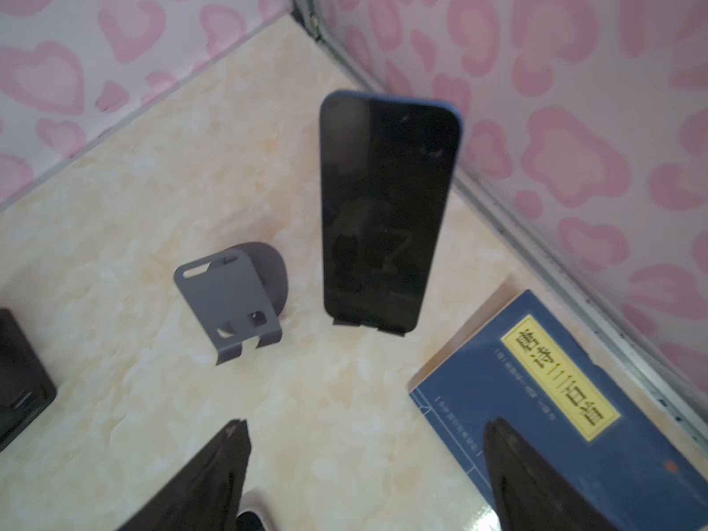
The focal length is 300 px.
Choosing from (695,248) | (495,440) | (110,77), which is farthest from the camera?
(110,77)

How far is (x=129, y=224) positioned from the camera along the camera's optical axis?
323 mm

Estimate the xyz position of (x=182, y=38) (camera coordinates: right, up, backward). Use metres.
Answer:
(-0.203, 0.251, -0.360)

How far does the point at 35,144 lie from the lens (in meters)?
0.351

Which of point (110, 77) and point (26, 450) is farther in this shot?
point (110, 77)

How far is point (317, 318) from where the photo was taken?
276 millimetres

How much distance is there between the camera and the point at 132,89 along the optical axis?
0.368 metres

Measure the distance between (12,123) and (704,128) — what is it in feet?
1.924

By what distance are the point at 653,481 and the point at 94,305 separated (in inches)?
19.39

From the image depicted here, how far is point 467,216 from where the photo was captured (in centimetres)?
28.6

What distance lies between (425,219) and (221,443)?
0.133m

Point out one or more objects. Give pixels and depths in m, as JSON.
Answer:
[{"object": "phone", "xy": [389, 211], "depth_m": 0.167}, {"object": "empty grey stand", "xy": [225, 303], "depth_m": 0.245}]

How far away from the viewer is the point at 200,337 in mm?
284

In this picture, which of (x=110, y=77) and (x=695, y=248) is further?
(x=110, y=77)

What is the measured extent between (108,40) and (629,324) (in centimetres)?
60.5

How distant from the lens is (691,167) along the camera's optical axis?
0.583 feet

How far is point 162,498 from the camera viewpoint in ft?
0.215

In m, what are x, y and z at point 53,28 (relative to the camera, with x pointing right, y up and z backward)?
(-0.287, 0.212, -0.295)
